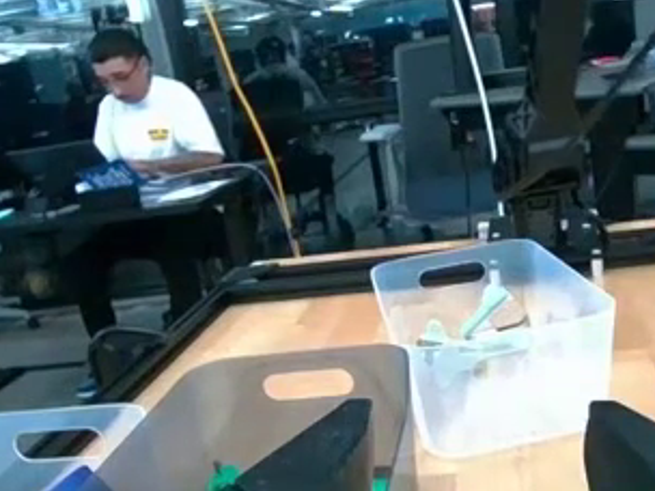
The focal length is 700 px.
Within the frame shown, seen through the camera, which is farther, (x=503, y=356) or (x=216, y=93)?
(x=216, y=93)

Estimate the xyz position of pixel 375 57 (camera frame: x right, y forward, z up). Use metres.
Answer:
(0.254, 3.543, 0.926)

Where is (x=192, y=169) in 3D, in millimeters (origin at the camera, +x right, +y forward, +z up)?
(-444, 2470, 253)

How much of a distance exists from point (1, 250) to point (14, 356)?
1.895 ft

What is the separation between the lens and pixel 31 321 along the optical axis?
385.6cm

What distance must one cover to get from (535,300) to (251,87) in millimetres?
3186

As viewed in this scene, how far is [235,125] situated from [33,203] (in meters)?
1.31

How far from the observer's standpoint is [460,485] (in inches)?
15.96

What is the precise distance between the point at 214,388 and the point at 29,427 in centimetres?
10.9

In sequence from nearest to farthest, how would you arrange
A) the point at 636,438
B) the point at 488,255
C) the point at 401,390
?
the point at 636,438 < the point at 401,390 < the point at 488,255

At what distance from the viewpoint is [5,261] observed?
372.8 centimetres

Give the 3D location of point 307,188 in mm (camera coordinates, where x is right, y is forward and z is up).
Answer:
(-87, 3528, 275)

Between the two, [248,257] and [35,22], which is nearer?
[248,257]

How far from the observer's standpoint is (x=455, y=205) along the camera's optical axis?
2751mm

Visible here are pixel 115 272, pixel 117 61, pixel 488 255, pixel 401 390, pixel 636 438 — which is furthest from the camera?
pixel 115 272

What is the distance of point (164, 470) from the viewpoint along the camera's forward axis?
1.282ft

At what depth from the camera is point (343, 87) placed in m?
3.56

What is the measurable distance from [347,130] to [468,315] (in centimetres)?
299.2

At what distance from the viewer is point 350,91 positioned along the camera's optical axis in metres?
3.56

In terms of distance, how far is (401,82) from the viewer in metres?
2.87

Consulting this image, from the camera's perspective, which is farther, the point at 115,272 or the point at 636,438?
the point at 115,272

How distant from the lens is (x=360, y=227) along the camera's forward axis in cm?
354.5
